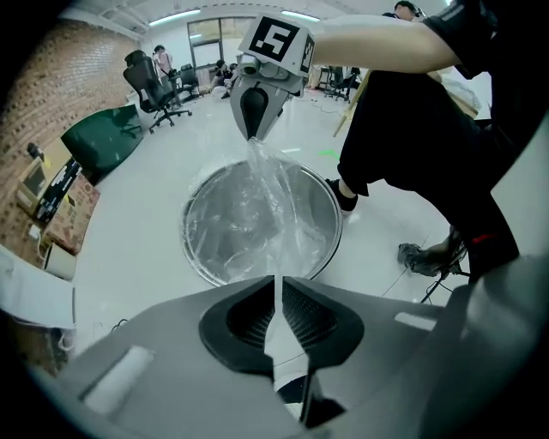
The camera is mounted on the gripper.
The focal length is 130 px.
Question: Does the spot at (371,280) or the spot at (187,187) sit farther from the camera?
Answer: spot at (187,187)

Question: Tell me the distance between the spot at (196,123) and the spot at (309,130). Give it in centimeters. A rough figure will do.
Answer: 130

Question: How far off is the spot at (196,123) from whoever took this picture? Give it in centimeters. A rough figure will do.
Answer: 120

Question: Guess how far the spot at (346,190) is from the lens. Give it in centimeters. A rough figure will do.
Answer: 46

Question: What is the depth value of the spot at (309,130)? Give it in centimeters. A rough figure will do.
Answer: 104

Question: I'd like the distance from the camera to the spot at (190,119). Give it in centimeters. A rough figure will do.
Answer: 134

